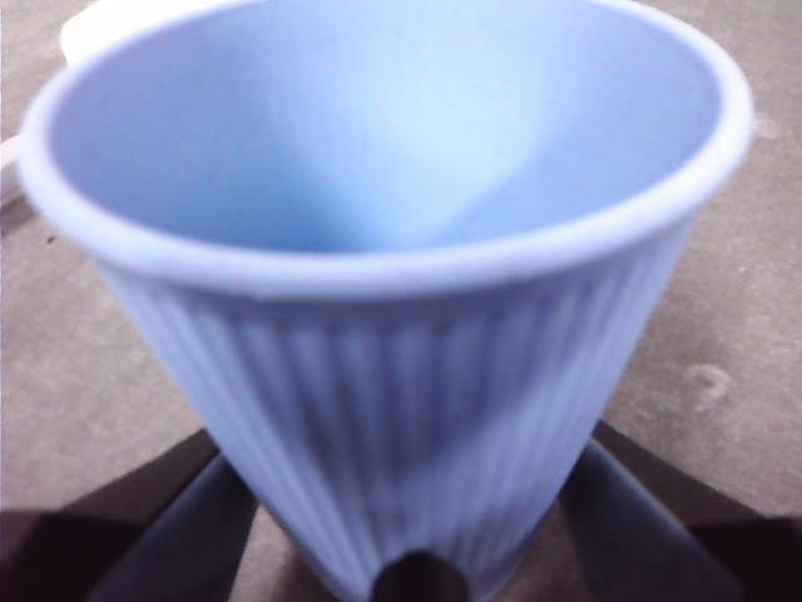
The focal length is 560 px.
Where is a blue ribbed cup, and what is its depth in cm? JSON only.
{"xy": [389, 228], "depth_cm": 11.7}
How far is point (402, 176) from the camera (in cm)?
11.1
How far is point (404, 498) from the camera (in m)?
0.071
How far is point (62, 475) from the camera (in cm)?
15.2
